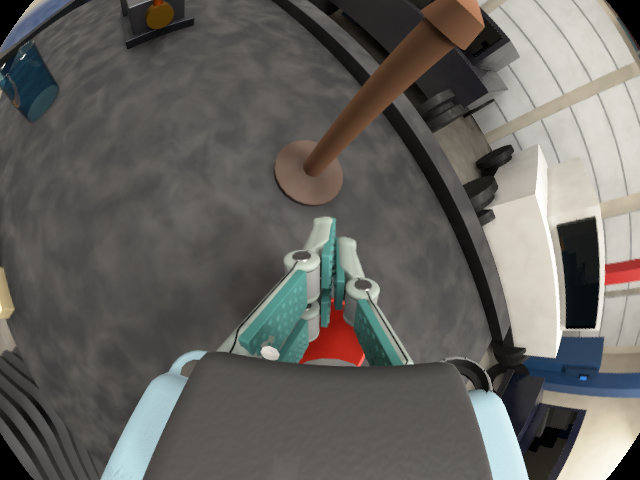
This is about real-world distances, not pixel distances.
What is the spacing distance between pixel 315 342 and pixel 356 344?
0.056 m

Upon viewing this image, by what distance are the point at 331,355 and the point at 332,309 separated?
0.128 feet

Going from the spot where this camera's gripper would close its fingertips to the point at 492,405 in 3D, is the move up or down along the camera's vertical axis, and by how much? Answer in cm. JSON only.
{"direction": "down", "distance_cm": 2.1}

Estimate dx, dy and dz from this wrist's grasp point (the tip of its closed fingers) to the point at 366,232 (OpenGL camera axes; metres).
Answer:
(0.047, 0.022, -0.132)

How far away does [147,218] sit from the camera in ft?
0.573

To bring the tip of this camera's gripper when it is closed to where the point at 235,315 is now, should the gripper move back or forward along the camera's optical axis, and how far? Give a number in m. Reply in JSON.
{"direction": "forward", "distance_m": 0.064}

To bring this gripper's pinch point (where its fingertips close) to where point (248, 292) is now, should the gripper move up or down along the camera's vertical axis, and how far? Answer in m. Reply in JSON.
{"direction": "down", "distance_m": 0.037}

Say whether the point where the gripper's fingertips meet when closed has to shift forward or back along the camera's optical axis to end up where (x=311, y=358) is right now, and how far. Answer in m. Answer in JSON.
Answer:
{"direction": "forward", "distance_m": 0.043}

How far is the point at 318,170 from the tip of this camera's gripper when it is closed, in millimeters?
118

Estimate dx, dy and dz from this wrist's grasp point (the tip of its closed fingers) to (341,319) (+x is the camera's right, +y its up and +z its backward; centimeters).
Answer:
(0.9, -5.1, -4.0)

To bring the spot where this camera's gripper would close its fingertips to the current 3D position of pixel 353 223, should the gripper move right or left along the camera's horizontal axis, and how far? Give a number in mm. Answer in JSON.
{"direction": "right", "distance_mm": 31}

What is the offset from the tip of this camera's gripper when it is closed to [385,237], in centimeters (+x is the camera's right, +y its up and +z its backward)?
(7.4, 1.6, -14.2)

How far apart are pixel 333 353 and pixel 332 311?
0.117 feet

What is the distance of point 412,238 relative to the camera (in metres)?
0.293

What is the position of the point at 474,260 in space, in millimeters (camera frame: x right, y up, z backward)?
(266, -35, -323)

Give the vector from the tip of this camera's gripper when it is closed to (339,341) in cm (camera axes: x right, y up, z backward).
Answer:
(0.8, -7.1, -4.0)

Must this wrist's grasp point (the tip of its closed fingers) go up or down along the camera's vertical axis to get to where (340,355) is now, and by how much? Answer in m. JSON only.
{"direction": "down", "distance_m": 0.078}

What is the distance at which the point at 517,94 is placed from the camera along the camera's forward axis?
165.0cm

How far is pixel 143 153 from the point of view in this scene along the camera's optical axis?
17.8 cm

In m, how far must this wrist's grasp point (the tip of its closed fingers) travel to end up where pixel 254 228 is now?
0.114
